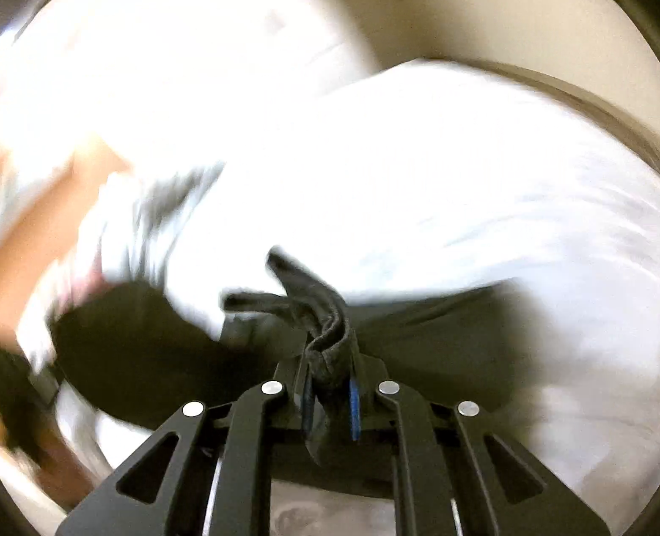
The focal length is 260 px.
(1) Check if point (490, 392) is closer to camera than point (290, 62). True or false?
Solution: True
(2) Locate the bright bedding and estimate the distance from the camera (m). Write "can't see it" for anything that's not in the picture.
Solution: (416, 186), 0.340 meters
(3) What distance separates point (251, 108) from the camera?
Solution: 1.919 meters
